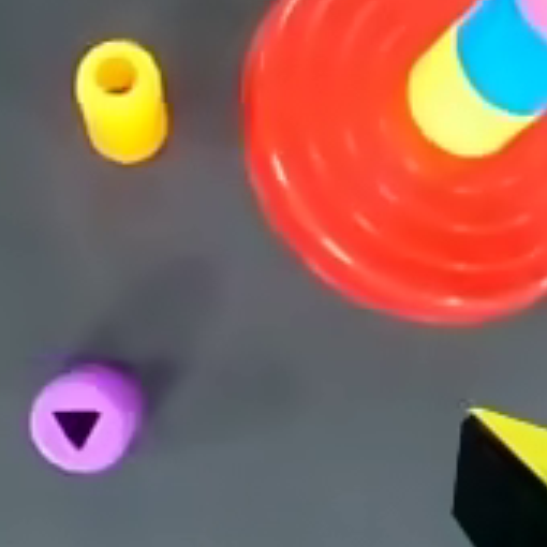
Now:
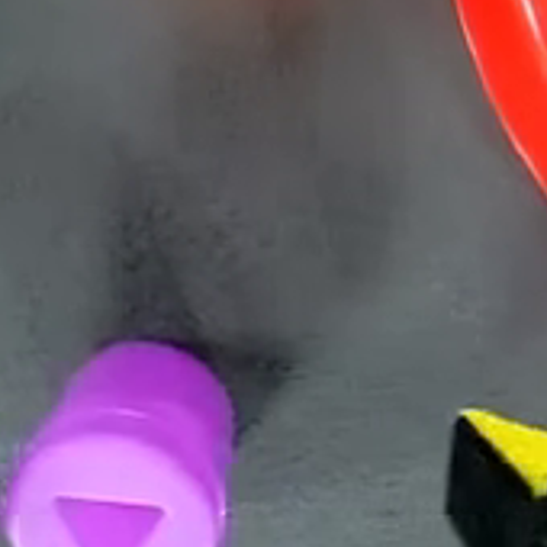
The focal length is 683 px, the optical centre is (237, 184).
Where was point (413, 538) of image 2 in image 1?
[255, 469]
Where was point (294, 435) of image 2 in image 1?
[177, 409]
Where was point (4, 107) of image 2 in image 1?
[7, 242]
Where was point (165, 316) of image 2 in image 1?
[102, 348]
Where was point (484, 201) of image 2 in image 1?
[270, 273]
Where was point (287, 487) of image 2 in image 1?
[177, 439]
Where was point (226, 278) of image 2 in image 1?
[132, 325]
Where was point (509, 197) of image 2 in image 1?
[286, 270]
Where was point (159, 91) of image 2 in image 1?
[90, 229]
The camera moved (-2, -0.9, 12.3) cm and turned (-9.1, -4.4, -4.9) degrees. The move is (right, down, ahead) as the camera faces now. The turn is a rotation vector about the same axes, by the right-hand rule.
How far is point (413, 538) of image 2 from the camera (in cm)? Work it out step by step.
Match in image 1: (255, 469)
Lens distortion: too large to triangulate
Depth by eye ~ 13.2 cm
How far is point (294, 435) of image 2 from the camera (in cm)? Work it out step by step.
Match in image 1: (177, 409)
Lens distortion: too large to triangulate
Depth by eye ~ 13.4 cm
